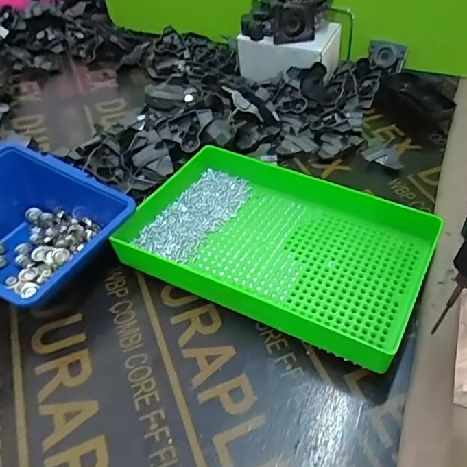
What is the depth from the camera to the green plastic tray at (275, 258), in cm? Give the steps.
Edges: (139, 206), (409, 321)
Actual span across the line of sight ≈ 25.5 cm
Span in pixels = √((409 − 139)² + (321 − 206)²) = 293 px
Focal length ≈ 430 px
Distance = focal length × actual span ÷ span in pixels = 430 × 25.5 ÷ 293 = 37.4 cm
